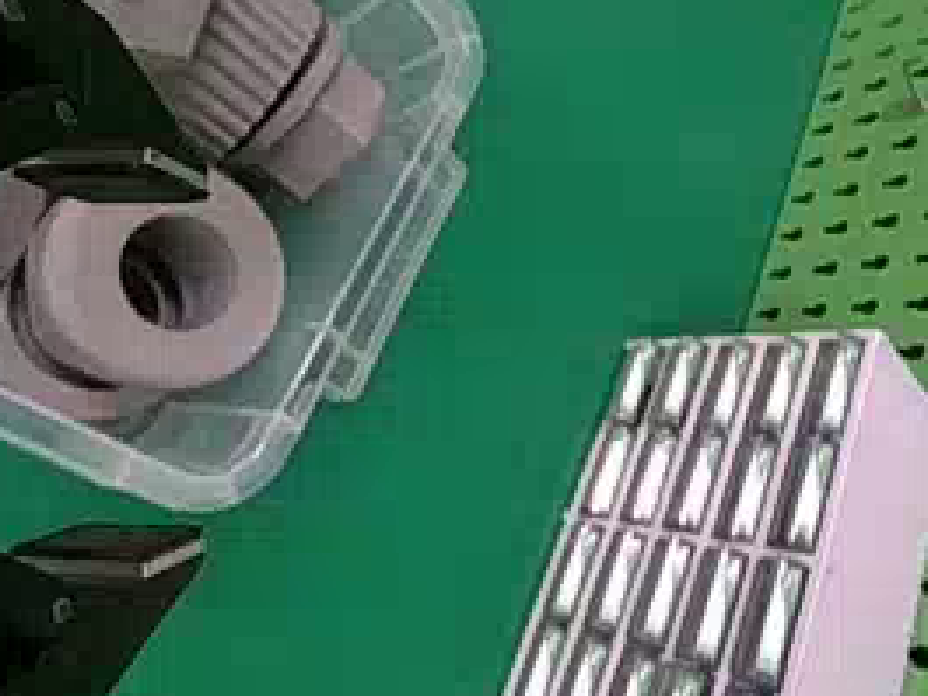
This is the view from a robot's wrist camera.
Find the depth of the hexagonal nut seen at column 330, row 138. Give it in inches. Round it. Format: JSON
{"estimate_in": 15}
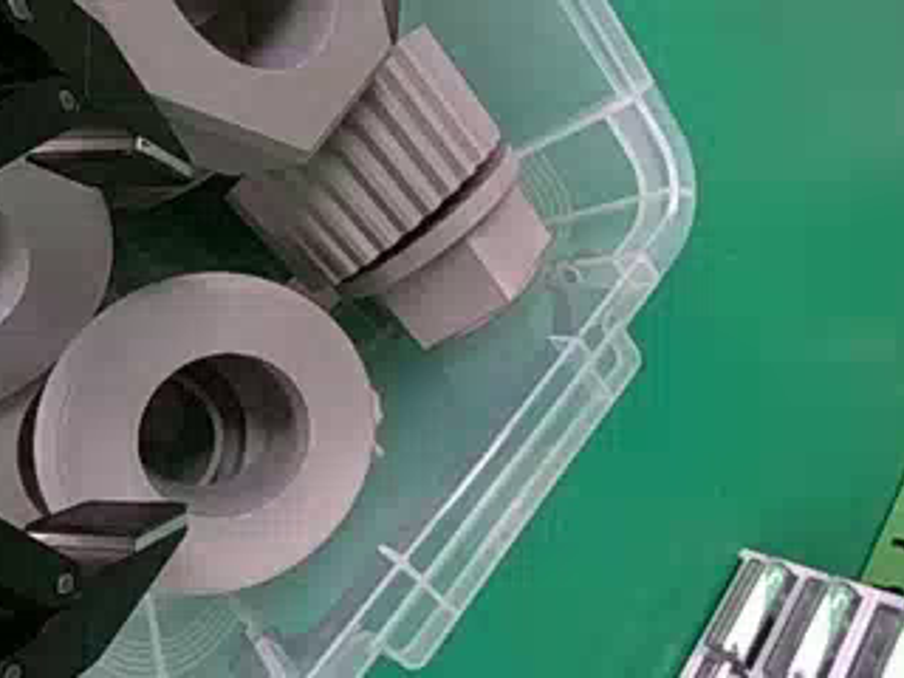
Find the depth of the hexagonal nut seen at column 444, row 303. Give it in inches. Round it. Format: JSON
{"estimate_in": 10}
